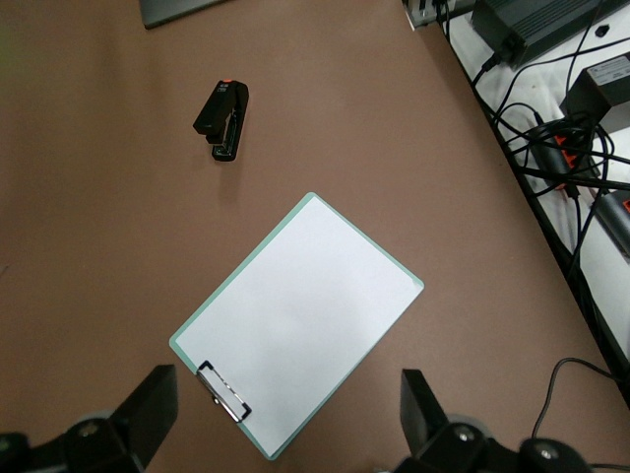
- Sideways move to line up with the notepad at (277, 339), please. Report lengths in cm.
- Roughly 4.2 cm to the left for the notepad at (277, 339).
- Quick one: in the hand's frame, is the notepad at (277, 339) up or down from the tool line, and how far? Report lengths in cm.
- In gripper coordinates, the vertical correction needed to align with the notepad at (277, 339) is 12.2 cm down.
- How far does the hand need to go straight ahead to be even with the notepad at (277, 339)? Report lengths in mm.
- That'd be 354 mm.
